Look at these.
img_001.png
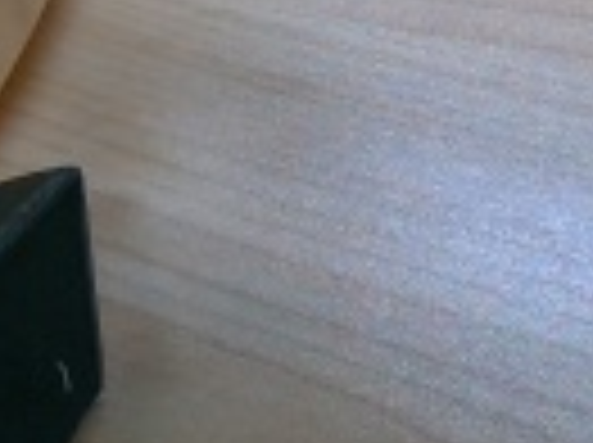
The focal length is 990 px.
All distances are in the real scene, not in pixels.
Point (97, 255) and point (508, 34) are 0.06 m apart.
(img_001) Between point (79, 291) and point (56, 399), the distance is 0.01 m.
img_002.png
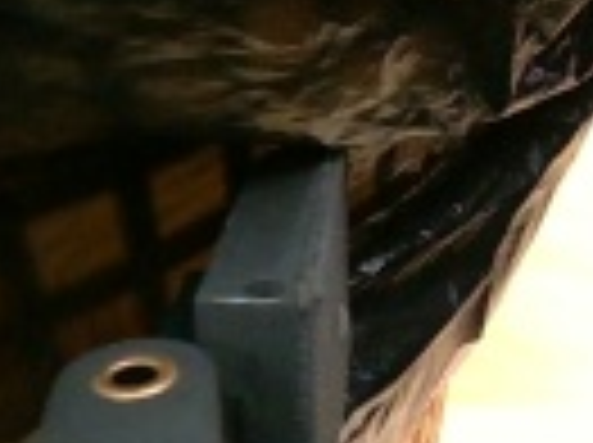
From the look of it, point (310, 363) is 0.07 m from the camera.
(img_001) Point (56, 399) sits 0.09 m from the camera.
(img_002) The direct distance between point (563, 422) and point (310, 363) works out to 0.26 m.
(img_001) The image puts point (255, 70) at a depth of 0.12 m.
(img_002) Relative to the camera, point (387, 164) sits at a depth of 0.11 m.
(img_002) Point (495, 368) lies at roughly 0.34 m from the camera.
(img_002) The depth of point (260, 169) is 0.09 m.
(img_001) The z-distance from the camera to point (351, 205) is 0.11 m.
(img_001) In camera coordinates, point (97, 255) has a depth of 0.11 m.
